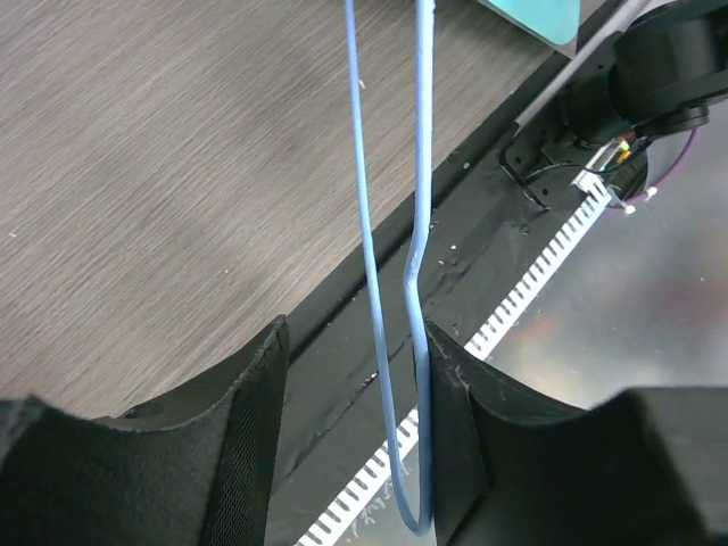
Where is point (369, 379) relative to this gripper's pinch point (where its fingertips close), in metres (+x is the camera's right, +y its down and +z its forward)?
(0.007, 0.069, 0.224)

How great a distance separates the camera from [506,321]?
41.2 cm

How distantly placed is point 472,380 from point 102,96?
13.76 inches

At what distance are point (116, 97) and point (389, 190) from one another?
220mm

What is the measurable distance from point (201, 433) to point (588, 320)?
17.60 inches

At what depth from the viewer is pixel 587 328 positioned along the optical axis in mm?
438

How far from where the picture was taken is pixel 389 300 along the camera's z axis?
0.380 meters

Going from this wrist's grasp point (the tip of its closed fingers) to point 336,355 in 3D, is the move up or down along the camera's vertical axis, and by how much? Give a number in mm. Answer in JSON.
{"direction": "down", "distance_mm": 47}

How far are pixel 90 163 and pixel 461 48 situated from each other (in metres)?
0.327

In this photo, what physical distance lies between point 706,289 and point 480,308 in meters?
0.284

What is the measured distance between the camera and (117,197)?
32.4cm

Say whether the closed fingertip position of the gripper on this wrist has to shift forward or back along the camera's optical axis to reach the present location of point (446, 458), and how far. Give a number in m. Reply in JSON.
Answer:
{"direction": "back", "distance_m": 0.049}

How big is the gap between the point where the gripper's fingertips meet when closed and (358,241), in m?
0.232

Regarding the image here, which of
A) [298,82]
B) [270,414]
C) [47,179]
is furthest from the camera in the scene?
[298,82]

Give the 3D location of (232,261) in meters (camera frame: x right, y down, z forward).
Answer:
(-0.103, -0.011, 0.346)

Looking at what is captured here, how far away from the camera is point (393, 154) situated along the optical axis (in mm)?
387

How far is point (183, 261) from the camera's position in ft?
1.103

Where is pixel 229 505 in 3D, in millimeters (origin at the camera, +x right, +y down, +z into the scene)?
(-24, 41, 79)

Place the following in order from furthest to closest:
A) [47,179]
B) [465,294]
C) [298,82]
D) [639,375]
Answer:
1. [639,375]
2. [465,294]
3. [298,82]
4. [47,179]

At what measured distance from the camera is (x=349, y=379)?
369mm

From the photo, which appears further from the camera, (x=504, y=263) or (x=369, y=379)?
(x=504, y=263)

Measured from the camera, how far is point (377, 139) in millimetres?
383

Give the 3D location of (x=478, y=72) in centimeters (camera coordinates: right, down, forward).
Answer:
(10.5, -18.9, 41.3)

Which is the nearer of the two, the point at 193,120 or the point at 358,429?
the point at 193,120

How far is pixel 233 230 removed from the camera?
0.347 meters

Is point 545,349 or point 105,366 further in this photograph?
point 545,349

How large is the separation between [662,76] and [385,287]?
0.830 ft
